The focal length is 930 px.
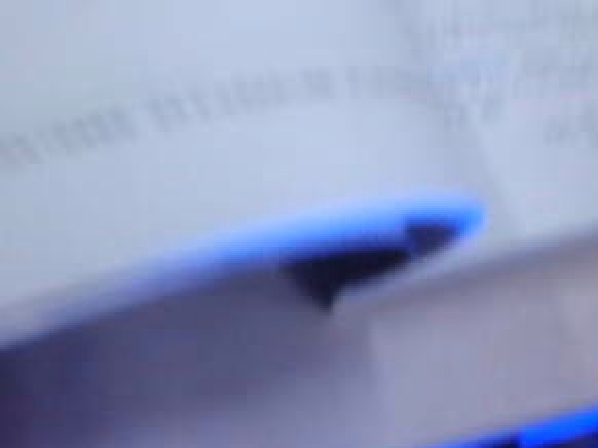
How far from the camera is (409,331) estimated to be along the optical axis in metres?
0.193

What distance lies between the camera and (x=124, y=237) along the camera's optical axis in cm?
12.5

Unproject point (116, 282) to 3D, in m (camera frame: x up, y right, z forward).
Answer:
(-0.007, -0.024, 0.124)

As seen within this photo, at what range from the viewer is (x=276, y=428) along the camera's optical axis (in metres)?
0.177

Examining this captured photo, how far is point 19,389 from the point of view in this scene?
16.6cm

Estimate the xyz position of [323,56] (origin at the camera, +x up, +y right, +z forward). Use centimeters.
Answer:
(2.7, 0.4, 14.6)

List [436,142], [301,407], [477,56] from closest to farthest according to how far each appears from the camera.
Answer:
1. [436,142]
2. [301,407]
3. [477,56]

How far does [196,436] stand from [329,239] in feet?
0.183

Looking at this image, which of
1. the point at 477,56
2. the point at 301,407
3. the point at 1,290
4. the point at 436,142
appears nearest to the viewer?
the point at 1,290

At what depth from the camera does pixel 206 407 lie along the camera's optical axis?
0.174m

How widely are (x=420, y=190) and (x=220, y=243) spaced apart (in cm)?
3.3

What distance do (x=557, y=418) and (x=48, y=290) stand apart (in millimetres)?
117

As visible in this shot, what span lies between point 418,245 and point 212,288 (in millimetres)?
42

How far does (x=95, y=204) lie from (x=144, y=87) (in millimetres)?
19

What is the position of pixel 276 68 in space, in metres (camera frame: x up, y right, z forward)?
(0.024, -0.004, 0.141)

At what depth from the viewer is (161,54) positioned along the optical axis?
0.137 metres

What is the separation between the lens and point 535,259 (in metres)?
0.209

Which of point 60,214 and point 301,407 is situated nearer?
point 60,214

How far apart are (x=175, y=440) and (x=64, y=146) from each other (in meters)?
0.065

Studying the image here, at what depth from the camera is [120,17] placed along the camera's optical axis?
0.455 ft

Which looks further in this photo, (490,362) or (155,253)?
(490,362)

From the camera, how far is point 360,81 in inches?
5.77
